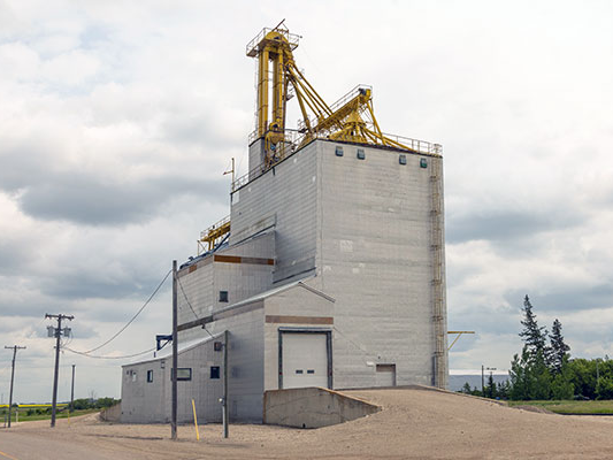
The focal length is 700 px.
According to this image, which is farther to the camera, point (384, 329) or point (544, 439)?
point (384, 329)

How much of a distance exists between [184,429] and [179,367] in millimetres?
7258

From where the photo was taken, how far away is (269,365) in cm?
4428

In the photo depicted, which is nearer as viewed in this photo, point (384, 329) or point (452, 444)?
point (452, 444)

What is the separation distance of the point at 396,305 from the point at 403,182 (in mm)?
9182

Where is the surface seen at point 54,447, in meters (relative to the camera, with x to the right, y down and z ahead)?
(-9.85, 8.52, 27.55)

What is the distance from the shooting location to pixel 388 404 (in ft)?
111

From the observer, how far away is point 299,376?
4505 cm

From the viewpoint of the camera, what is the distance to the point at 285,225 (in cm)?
5361

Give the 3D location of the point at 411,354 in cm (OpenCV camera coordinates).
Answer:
(733, 873, 4880)

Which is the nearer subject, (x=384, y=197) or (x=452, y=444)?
(x=452, y=444)

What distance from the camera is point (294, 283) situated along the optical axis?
46.6 meters

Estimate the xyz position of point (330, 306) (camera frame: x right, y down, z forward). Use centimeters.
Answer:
(163, 515, 4704)

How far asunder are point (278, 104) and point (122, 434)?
3593 centimetres

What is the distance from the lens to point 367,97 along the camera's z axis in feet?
191

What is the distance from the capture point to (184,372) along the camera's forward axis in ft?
156

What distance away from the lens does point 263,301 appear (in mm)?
44878

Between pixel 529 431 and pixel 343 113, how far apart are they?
38.3 metres

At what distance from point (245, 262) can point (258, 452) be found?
97.3 feet

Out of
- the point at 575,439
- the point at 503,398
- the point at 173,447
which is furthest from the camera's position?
the point at 503,398

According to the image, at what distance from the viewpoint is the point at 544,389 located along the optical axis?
67352mm

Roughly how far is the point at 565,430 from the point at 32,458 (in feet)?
60.5

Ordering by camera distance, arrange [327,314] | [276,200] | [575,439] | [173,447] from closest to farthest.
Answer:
[575,439]
[173,447]
[327,314]
[276,200]
